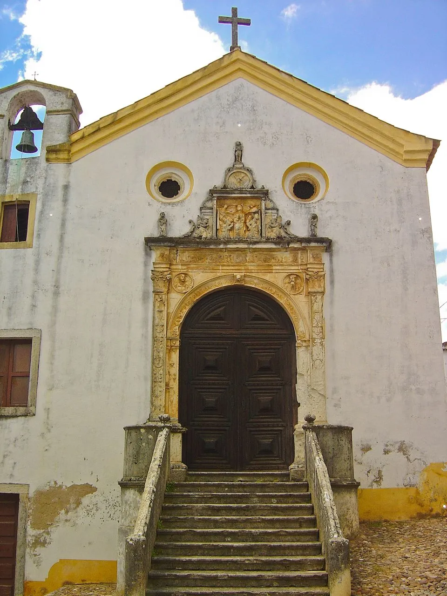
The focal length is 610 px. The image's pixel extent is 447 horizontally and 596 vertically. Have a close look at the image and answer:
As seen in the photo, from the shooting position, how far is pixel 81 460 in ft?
34.0

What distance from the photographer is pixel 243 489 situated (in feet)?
29.4

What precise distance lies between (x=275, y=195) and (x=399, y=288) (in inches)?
111

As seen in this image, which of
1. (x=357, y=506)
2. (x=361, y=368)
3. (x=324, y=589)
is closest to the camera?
(x=324, y=589)

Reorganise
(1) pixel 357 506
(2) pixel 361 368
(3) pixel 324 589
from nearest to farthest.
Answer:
(3) pixel 324 589
(1) pixel 357 506
(2) pixel 361 368

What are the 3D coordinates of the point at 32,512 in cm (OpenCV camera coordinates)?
(-320, 359, 1023)

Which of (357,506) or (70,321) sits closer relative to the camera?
(357,506)

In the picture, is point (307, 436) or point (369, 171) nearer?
point (307, 436)

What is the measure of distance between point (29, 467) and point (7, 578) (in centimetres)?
180

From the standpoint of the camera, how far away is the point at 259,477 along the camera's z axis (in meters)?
9.88

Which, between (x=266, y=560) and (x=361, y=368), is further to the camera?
(x=361, y=368)

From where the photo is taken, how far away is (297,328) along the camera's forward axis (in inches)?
422

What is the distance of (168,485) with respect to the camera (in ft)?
29.4

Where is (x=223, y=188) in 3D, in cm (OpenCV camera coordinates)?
(0, -200, 1122)

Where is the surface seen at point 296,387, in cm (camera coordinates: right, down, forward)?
(125, 153, 1052)

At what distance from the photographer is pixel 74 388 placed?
1061cm

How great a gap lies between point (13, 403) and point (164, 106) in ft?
20.3

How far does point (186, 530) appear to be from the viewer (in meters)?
7.93

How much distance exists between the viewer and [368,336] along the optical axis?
10727mm

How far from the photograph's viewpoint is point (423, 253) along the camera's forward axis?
11109 millimetres

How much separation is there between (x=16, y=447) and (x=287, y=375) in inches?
190

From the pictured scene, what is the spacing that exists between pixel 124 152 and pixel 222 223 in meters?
2.39

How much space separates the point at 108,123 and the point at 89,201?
5.10 ft
